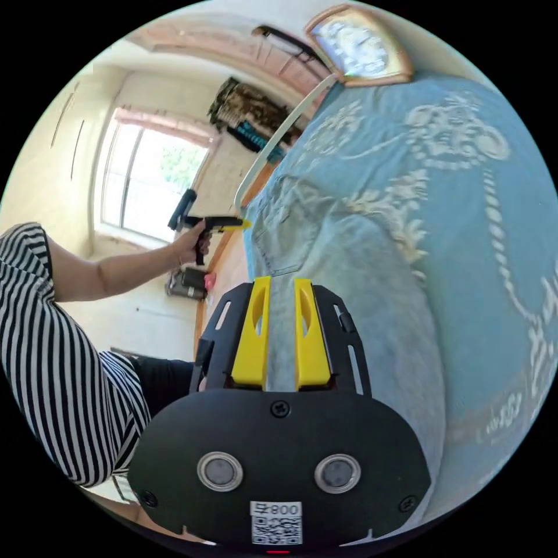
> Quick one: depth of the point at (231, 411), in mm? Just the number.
43
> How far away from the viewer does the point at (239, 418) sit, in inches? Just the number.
1.6
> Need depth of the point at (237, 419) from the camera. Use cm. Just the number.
4.1
